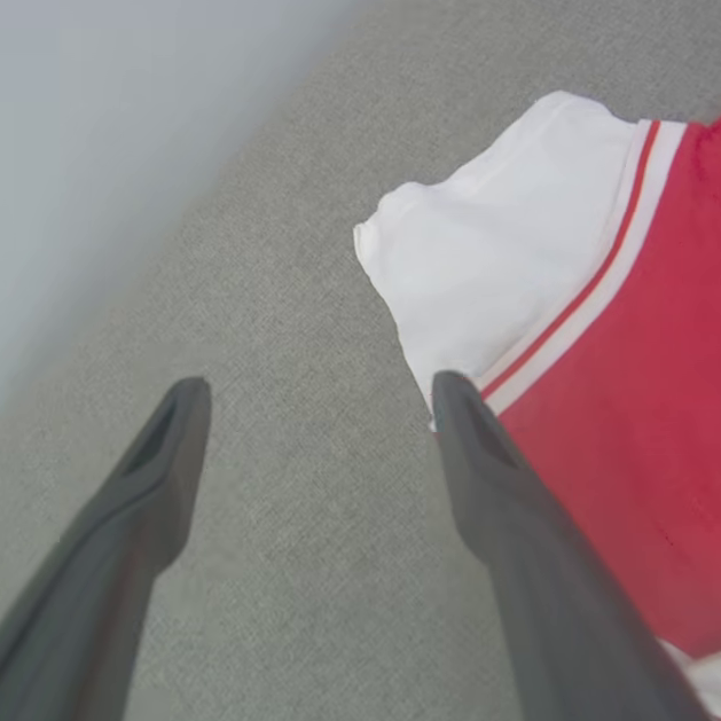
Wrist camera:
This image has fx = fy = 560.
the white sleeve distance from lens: 267 mm.
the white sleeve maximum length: 129 mm.
